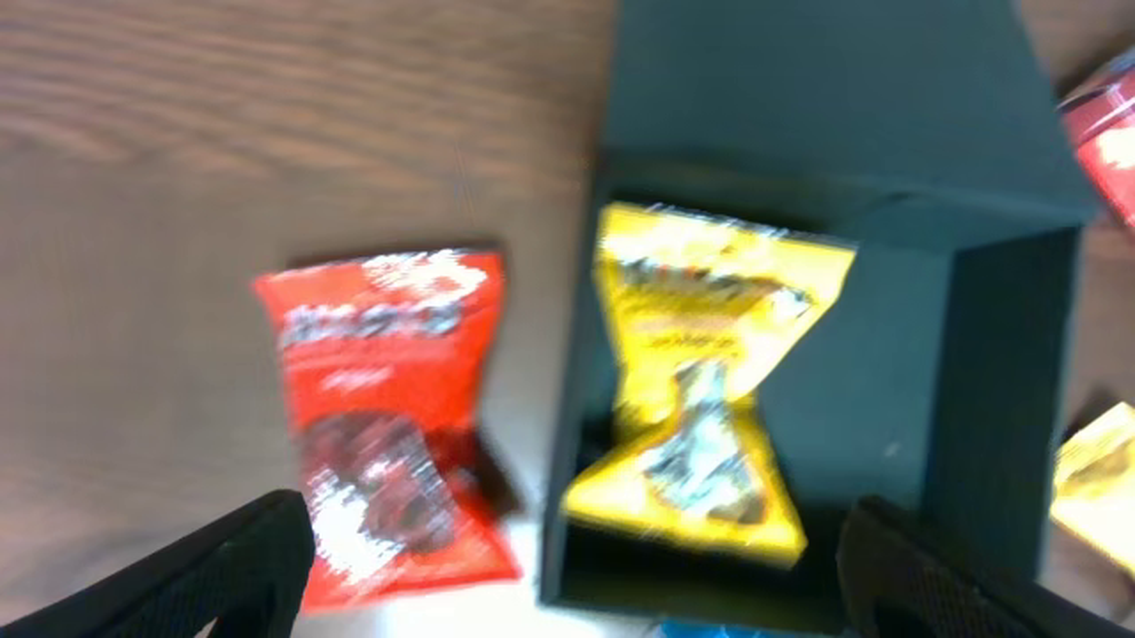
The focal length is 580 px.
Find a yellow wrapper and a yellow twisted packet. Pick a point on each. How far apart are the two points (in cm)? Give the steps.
Yellow wrapper: pixel (1093, 505), depth ≈ 28.4 cm
Yellow twisted packet: pixel (719, 286), depth ≈ 25.9 cm
Offset in the image plane ≈ 22.1 cm
Depth offset = 28.4 - 25.9 = 2.5 cm
Straight-line distance = √(offset in the image plane² + depth offset²) = √(22.1² + 2.5²) = 22.2 cm
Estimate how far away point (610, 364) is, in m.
0.293
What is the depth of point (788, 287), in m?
0.259
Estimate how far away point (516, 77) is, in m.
0.297
